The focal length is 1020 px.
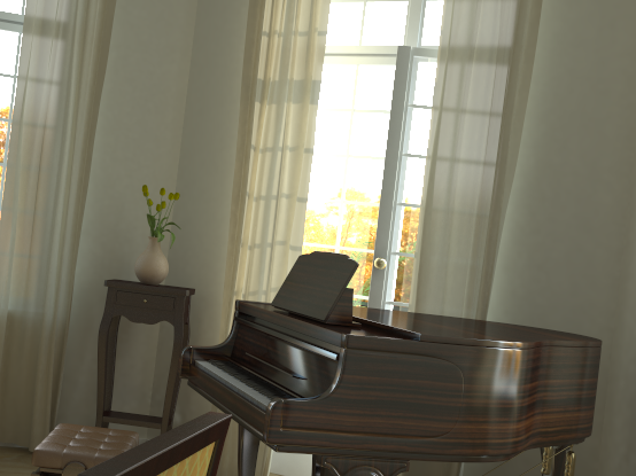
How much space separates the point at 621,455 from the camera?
522 centimetres

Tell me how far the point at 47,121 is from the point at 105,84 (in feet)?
1.61

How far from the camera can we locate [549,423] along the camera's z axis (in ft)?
14.2

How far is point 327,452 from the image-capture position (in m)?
3.60

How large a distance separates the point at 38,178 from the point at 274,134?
1.47 meters

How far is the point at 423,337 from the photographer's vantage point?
3.68 m

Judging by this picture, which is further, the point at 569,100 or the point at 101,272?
the point at 101,272

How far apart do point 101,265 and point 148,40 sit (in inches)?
58.4

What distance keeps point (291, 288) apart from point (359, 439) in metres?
1.08

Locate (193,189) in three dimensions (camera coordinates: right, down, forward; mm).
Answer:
(-806, -312, 6541)

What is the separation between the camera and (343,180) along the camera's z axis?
6.44m

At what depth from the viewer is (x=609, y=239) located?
17.8ft

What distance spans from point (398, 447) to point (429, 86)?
2.88m

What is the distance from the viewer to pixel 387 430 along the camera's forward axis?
3641 millimetres

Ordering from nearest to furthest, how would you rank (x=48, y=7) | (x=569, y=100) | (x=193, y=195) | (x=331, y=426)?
(x=331, y=426) → (x=569, y=100) → (x=48, y=7) → (x=193, y=195)

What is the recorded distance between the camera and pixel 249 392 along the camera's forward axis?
401 cm

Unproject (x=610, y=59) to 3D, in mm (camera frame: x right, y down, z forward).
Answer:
(1533, -944, 5489)

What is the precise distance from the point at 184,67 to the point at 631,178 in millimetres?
2881

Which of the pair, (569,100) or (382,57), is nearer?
(569,100)

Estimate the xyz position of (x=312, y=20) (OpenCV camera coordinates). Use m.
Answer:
(-0.03, -1.30, 6.07)

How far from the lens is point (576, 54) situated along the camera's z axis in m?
5.56

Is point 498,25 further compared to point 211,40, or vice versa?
point 211,40

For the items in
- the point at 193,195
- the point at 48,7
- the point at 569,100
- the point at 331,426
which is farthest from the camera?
the point at 193,195
